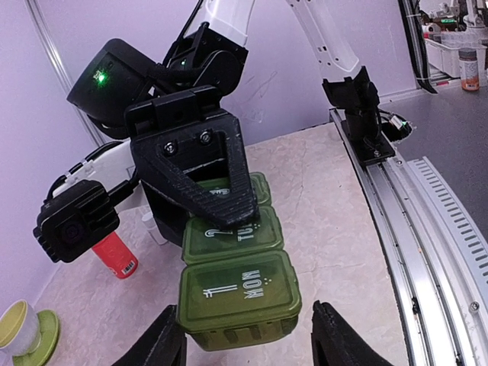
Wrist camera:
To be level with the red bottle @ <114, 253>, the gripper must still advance 0.260 metres.
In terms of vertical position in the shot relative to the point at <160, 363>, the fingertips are further up.
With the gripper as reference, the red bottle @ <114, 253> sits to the left.
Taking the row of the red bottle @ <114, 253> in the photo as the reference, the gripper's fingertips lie below it.
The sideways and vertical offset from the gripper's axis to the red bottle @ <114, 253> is 0.224 metres to the left and 0.204 metres down.
